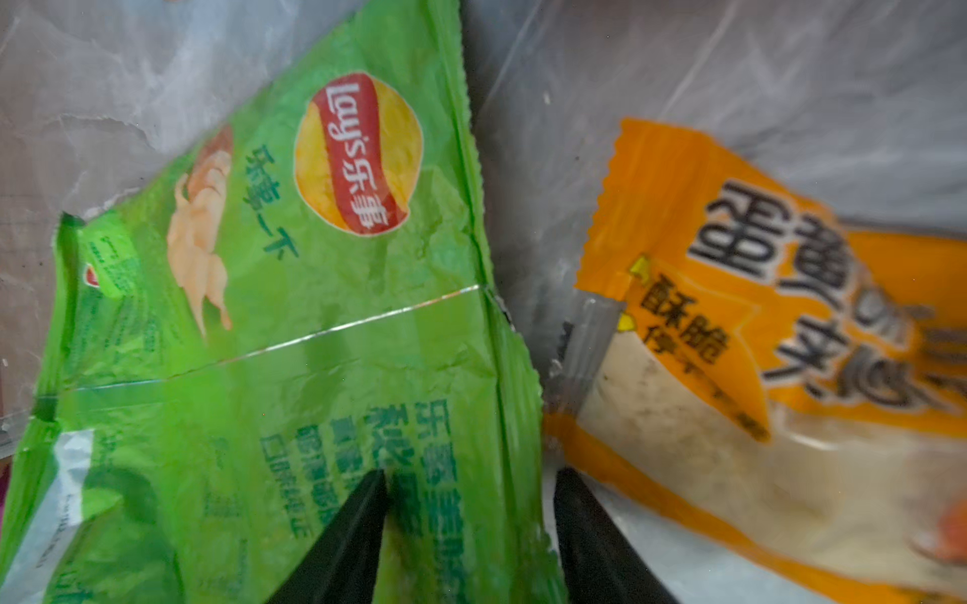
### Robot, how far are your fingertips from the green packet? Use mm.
67 millimetres

